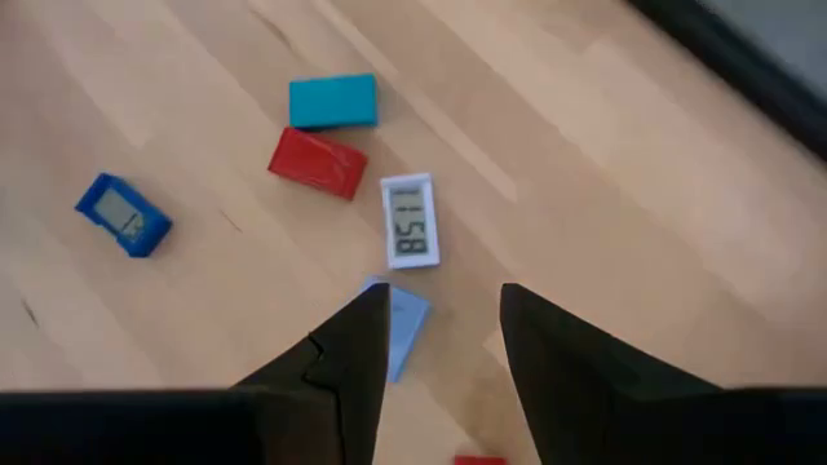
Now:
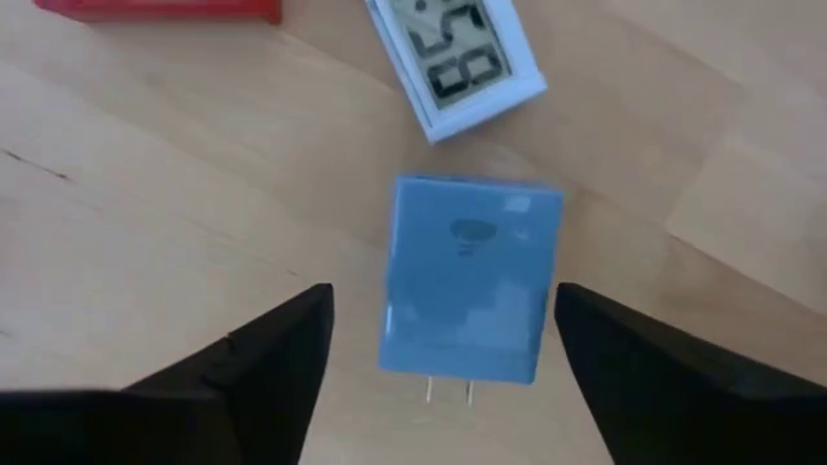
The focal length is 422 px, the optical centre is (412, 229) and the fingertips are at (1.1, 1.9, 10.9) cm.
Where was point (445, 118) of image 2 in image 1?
[396, 260]
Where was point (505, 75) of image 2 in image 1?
[425, 252]
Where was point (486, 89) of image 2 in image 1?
[416, 255]
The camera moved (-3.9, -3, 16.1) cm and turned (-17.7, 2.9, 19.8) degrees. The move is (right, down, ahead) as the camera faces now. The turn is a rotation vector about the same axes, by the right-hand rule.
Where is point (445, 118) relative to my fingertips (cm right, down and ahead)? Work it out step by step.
Same point in image 1: (396, 260)
Lens distortion: small
Without the rotation = (396, 260) rotated by (17.7, -2.9, -19.8) degrees = (363, 138)
Disparity in x = 363 − 445 = -82 px
Pixels from centre = 363 − 412 = -49 px
Depth = (focal length × move right − pixels from centre × move ahead) / disparity = (422 × (-3.9) − (-49) × 16.1) / (-82) = (-1645.8 − (-788.9)) / (-82) = -856.9 / (-82) = 10.4 cm
Right of the camera = (x − centre x) × depth / focal length = (445 − 412) × 10.4 / 422 = 0.8 cm
Down from the camera = (y − centre y) × depth / focal length = (118 − 229) × 10.4 / 422 = -2.7 cm
From the fingertips = (right, down, depth) − fingertips = (0.8, -2.7, 10.4) − (1.1, 1.9, 10.9) = (-0.3, -4.6, -0.5) cm
Would closing now pinch that exact spot? no
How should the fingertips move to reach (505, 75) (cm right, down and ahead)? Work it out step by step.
Same point in image 1: (425, 252)
Lens distortion: small
Without the rotation = (425, 252) rotated by (17.7, -2.9, -19.8) degrees = (388, 120)
Disparity in x = 388 − 505 = -117 px
Pixels from centre = 388 − 412 = -24 px
Depth = (focal length × move right − pixels from centre × move ahead) / disparity = (422 × (-3.9) − (-24) × 16.1) / (-117) = (-1645.8 − (-386.4)) / (-117) = -1259.4 / (-117) = 10.8 cm
Right of the camera = (x − centre x) × depth / focal length = (505 − 412) × 10.8 / 422 = 2.4 cm
Down from the camera = (y − centre y) × depth / focal length = (75 − 229) × 10.8 / 422 = -3.9 cm
From the fingertips = (right, down, depth) − fingertips = (2.4, -3.9, 10.8) − (1.1, 1.9, 10.9) = (1.3, -5.8, -0.1) cm
Would closing now pinch that exact spot? no
